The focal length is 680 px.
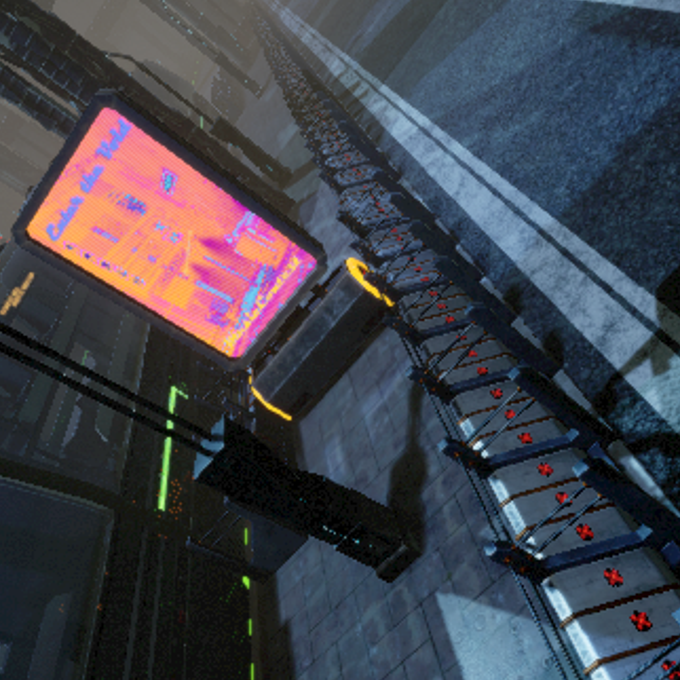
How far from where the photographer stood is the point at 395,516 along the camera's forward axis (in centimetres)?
719

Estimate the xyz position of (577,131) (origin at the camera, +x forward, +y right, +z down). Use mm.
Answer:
(9062, 3153, -2695)

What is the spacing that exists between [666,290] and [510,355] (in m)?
1.65

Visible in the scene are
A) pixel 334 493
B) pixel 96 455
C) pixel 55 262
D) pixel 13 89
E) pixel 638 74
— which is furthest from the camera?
pixel 13 89

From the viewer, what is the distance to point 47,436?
760 inches

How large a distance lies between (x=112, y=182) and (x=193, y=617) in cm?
1462

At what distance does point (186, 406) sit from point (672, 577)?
29.4 feet

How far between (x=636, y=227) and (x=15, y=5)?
1311cm

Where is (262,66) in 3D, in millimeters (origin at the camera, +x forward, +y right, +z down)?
(38202, -4025, -14458)

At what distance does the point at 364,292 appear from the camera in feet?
32.8

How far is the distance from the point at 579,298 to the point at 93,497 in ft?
21.4

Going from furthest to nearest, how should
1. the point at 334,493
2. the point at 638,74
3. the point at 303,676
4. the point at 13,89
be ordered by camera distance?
the point at 13,89, the point at 638,74, the point at 303,676, the point at 334,493

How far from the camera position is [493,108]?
11.6m

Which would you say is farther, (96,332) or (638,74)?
(96,332)

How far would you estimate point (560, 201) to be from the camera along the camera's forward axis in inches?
334

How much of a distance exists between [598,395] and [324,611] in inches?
159

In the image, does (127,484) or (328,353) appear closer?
(127,484)

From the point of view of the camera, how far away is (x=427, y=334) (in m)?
7.75

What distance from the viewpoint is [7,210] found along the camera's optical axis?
68.7 metres

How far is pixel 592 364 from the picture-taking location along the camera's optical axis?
21.3 feet

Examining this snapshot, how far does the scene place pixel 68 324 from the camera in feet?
39.1

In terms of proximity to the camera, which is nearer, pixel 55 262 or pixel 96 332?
pixel 55 262

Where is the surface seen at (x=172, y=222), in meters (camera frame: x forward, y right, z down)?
(18.78, -4.45, -3.04)
